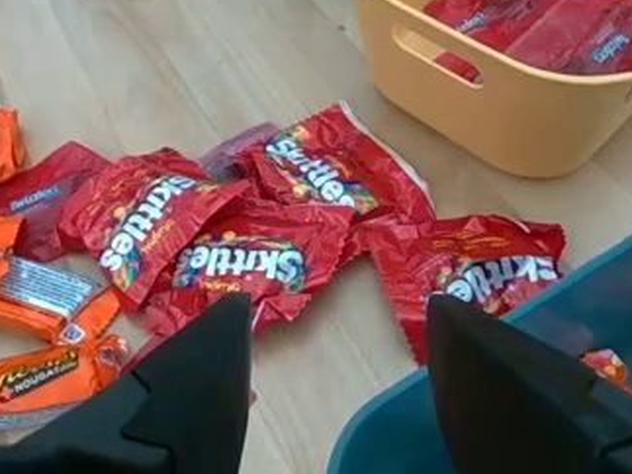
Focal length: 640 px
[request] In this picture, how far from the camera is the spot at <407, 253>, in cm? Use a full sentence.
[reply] In camera coordinates, the spot at <407, 253> has a depth of 27.2 cm.
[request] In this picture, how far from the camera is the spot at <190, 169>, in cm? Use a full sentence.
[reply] In camera coordinates, the spot at <190, 169> has a depth of 31.1 cm.
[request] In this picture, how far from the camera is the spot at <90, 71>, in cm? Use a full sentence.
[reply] In camera coordinates, the spot at <90, 71> has a depth of 36.5 cm.
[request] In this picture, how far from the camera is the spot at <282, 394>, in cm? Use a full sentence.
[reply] In camera coordinates, the spot at <282, 394> has a depth of 25.3 cm.
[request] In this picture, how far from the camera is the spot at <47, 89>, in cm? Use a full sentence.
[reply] In camera coordinates, the spot at <47, 89> has a depth of 36.0 cm.
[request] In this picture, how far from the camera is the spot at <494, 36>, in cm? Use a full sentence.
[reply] In camera coordinates, the spot at <494, 36> has a depth of 33.5 cm.
